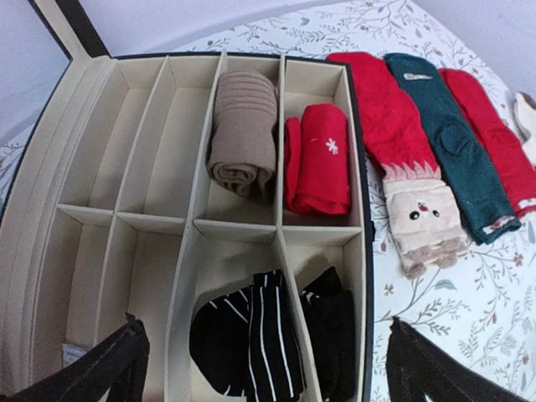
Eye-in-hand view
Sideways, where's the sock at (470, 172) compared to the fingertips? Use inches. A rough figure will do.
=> right: 9 in
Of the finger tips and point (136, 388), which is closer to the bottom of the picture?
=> point (136, 388)
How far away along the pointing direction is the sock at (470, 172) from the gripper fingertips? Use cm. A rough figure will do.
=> 18 cm
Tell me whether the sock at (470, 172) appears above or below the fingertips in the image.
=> above
